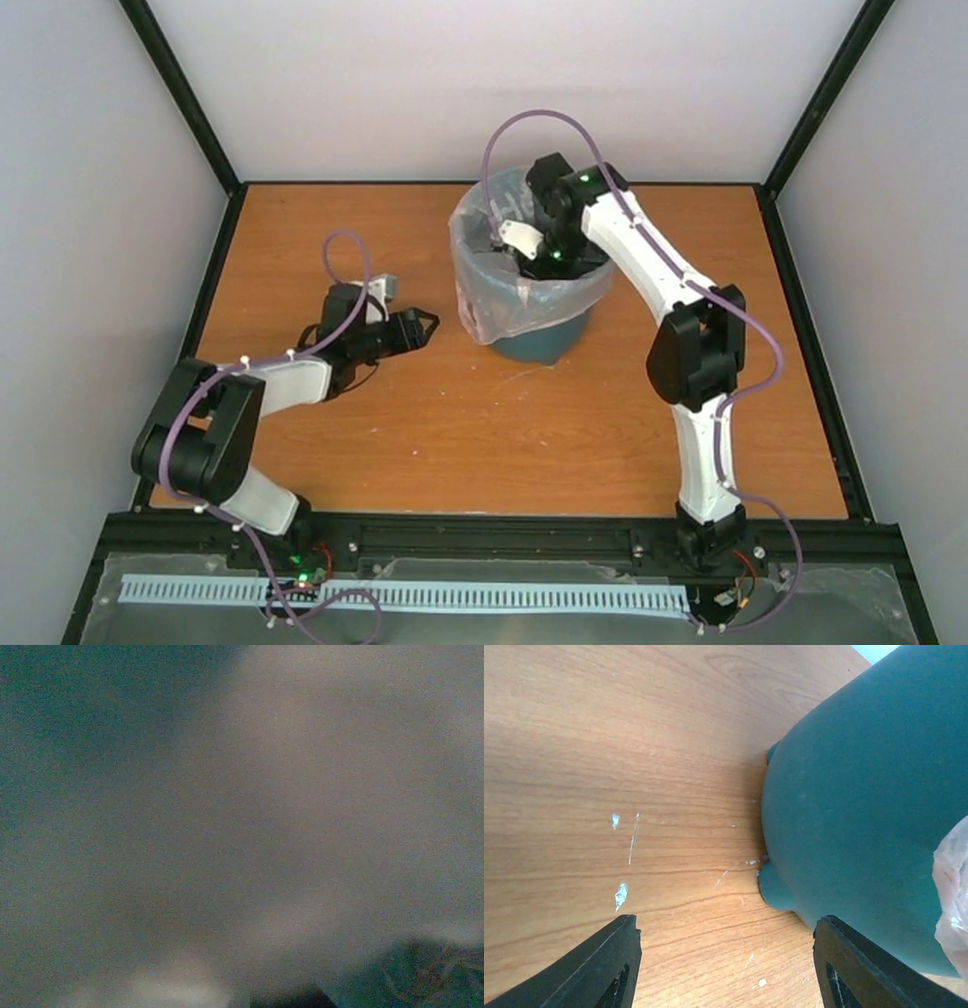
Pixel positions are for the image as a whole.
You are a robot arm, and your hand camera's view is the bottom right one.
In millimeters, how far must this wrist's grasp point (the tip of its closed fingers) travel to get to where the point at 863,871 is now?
74

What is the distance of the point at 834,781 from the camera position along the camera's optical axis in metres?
0.141

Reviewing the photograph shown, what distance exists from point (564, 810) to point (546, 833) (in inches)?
0.54

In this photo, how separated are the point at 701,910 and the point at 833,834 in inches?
3.38

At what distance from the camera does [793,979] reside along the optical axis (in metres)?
0.208

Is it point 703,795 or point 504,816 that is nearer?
point 504,816

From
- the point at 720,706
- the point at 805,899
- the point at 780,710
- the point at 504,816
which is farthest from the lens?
the point at 780,710

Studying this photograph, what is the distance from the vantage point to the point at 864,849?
0.430 ft

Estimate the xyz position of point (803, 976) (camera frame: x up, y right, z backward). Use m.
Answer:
(-0.110, 0.059, -0.216)

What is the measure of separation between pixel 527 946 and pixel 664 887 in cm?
6.6

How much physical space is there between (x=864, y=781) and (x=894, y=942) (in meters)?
0.074

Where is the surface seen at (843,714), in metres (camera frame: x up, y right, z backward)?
(0.055, 0.059, -0.143)

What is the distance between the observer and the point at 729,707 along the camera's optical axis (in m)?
0.244

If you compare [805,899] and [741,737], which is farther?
[741,737]

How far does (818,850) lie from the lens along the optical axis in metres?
0.153

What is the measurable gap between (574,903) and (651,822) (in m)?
0.058

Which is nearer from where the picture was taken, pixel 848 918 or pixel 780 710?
pixel 848 918

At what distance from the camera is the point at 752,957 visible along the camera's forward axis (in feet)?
0.621

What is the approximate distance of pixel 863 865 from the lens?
5.22 inches

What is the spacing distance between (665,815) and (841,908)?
0.109 metres

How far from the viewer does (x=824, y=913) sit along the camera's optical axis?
159mm

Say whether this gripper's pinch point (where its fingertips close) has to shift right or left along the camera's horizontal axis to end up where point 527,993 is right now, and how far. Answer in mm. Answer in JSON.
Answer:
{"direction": "left", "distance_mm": 36}

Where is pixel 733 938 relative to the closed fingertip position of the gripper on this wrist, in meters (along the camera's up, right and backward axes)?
(-0.034, 0.005, -0.089)

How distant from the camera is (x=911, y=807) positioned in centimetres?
11.4

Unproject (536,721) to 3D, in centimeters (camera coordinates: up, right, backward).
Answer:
(5.2, -9.1, -14.2)

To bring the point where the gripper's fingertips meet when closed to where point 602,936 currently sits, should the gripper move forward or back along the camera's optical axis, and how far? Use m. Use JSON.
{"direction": "back", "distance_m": 0.020}

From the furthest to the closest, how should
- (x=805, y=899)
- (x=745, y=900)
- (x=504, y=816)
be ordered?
(x=745, y=900) → (x=805, y=899) → (x=504, y=816)
